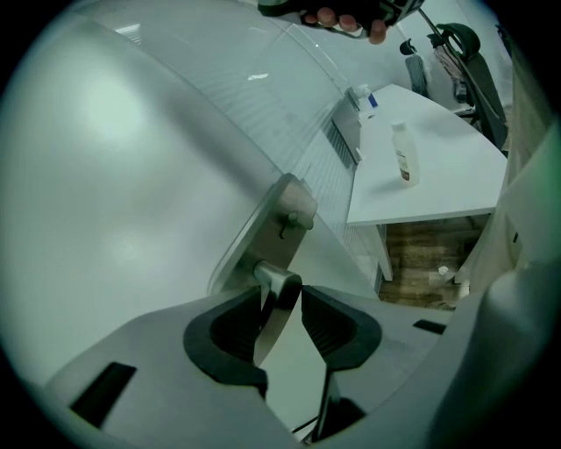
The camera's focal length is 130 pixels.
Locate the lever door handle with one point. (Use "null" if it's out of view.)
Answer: (279, 295)
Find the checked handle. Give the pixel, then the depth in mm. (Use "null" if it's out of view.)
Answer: null
